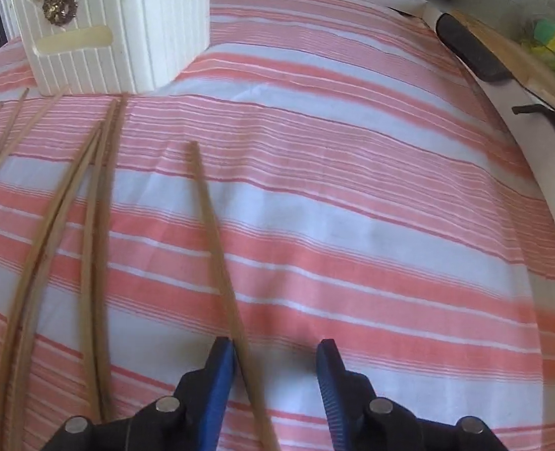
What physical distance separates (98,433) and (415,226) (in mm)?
175

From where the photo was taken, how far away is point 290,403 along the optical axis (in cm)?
10.7

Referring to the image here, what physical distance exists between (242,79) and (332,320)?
0.659ft

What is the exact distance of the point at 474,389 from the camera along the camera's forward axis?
11.3 centimetres

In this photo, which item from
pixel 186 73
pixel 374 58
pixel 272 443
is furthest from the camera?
pixel 374 58

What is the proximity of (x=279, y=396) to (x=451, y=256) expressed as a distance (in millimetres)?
121

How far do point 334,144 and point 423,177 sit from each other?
63 millimetres

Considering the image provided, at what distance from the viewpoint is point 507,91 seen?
24.6 centimetres

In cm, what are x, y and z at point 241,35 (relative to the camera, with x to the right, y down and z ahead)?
(-3.8, -21.0, 29.3)

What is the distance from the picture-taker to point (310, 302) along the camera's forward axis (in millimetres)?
133

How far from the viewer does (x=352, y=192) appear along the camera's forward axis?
0.17 m

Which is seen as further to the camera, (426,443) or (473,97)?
(473,97)

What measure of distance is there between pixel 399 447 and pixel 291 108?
8.37 inches

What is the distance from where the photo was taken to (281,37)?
29.6 cm

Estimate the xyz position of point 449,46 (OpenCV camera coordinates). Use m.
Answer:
(0.272, -0.299, 0.381)

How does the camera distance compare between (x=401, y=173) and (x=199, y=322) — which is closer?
(x=199, y=322)

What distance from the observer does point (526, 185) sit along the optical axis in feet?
0.70

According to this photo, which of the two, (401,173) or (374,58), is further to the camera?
(374,58)

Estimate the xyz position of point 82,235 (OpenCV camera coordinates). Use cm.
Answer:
(-10.3, 0.3, 14.2)

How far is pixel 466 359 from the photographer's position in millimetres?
122

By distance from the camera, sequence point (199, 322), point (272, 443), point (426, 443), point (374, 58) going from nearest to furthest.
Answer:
point (426, 443) → point (272, 443) → point (199, 322) → point (374, 58)

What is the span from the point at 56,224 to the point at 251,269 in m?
0.11

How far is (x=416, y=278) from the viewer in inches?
5.75
